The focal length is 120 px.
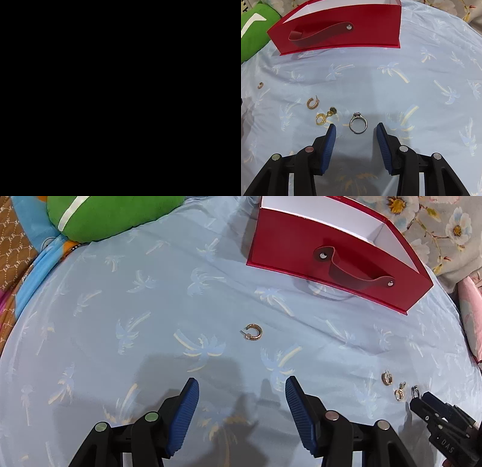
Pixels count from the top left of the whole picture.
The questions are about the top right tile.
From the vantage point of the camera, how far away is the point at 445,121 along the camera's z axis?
12.1 cm

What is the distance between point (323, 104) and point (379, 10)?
17.5 cm

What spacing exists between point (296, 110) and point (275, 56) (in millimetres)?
249

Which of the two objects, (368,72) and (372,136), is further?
(368,72)

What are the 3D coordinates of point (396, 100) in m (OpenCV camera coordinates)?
(0.045, 0.003, 0.147)

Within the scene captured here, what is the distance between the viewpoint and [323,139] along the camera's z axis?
3.55 inches

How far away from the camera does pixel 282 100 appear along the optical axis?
0.17m

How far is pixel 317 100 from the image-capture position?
0.516ft

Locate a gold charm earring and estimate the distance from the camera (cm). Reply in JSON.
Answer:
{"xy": [325, 116], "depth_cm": 14.2}

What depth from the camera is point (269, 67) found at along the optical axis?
0.24 m

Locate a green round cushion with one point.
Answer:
(248, 31)

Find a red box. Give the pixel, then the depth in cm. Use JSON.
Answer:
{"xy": [340, 26], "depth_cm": 18.7}

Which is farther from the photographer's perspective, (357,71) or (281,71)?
(281,71)

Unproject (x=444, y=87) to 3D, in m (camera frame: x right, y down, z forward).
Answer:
(0.131, -0.016, 0.151)

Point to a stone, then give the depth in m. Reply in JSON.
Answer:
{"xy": [358, 123], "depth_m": 0.134}

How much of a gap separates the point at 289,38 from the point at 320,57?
8.6 cm

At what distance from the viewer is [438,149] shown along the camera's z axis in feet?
0.34

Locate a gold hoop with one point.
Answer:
(313,102)

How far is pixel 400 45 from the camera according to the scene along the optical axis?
21.7 centimetres

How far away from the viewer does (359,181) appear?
0.313ft

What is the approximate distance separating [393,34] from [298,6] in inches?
14.31

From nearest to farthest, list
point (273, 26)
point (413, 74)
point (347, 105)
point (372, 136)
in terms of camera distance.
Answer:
point (372, 136) → point (347, 105) → point (413, 74) → point (273, 26)
